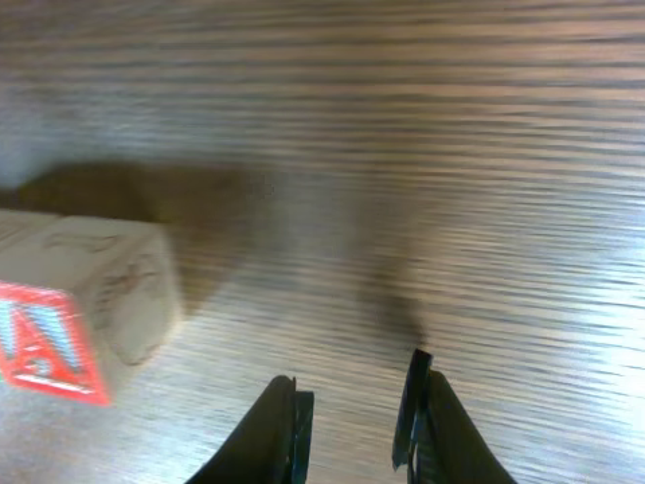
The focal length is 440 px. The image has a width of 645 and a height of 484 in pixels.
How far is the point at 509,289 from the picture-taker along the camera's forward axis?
8.7cm

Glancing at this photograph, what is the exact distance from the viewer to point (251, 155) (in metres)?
0.090

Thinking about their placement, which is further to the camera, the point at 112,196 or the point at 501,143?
the point at 112,196

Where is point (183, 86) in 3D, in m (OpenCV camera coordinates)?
(-0.028, -0.031, 0.088)

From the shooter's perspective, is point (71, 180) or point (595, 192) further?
point (71, 180)

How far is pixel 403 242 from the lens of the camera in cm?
9.0

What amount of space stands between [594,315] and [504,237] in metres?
0.024

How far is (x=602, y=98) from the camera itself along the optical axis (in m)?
0.068

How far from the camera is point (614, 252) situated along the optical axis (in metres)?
0.078

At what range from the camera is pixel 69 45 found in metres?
0.091

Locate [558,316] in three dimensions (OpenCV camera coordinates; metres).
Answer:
(0.048, 0.015, 0.087)

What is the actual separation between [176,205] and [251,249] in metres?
0.021

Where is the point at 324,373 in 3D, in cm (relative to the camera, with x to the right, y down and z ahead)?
(0.1, 3.4, 11.3)

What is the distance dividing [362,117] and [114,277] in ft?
0.204

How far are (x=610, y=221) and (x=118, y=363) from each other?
10.2cm

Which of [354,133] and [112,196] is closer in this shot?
[354,133]

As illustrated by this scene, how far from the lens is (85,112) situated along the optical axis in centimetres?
9.8

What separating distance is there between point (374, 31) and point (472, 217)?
0.038 meters

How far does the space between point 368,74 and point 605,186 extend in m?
0.045

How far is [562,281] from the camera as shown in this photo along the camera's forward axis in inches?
3.29

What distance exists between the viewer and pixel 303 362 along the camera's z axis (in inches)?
4.49
